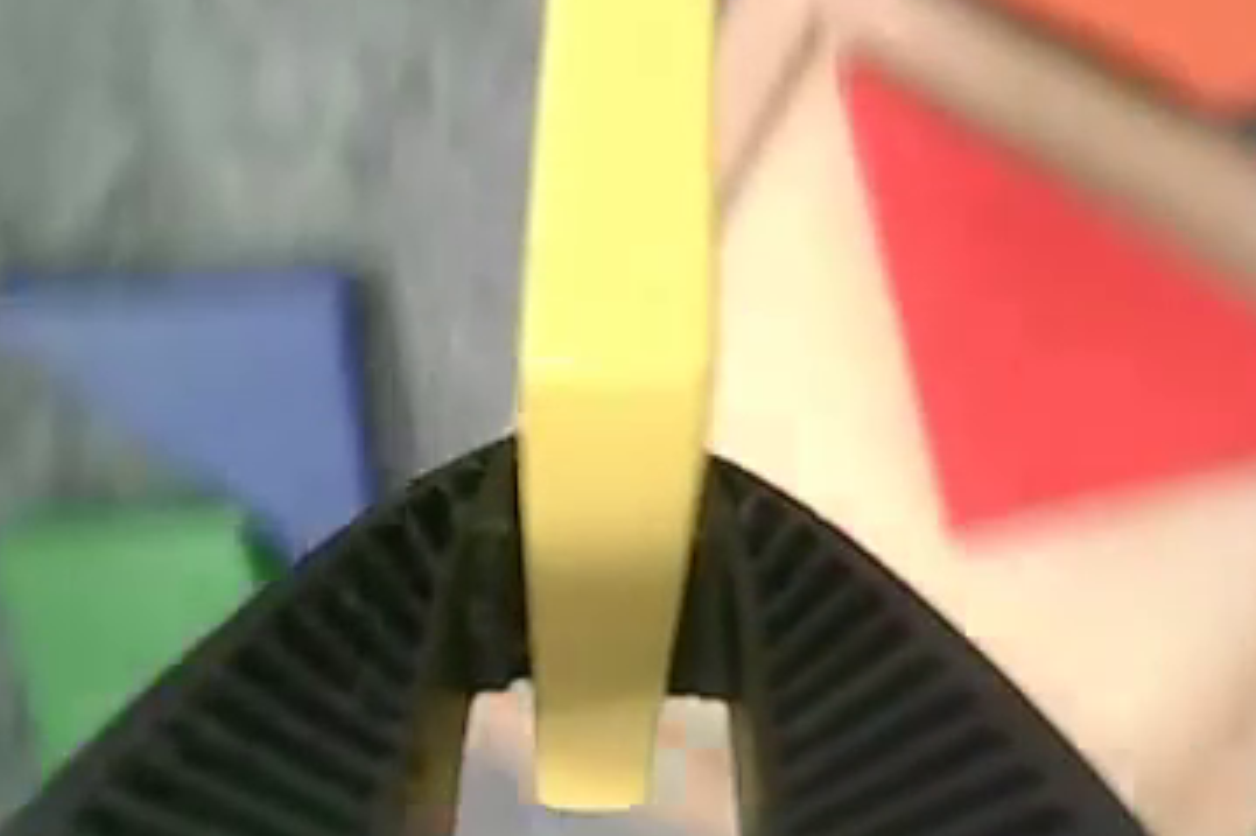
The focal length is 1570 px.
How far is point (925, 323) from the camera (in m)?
0.208
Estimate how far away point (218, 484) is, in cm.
21.5
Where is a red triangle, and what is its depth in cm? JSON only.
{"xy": [1086, 365], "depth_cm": 20.8}
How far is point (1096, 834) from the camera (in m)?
0.088
